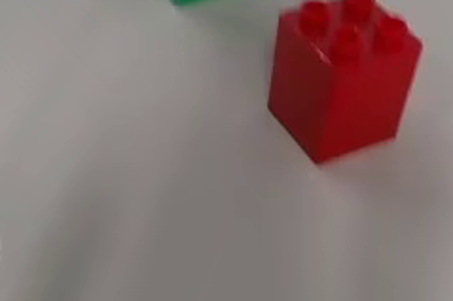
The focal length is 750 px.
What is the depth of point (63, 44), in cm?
26.7
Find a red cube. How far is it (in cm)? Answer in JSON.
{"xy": [344, 65], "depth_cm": 20.9}
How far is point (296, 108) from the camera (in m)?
0.232
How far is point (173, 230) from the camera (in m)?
0.210
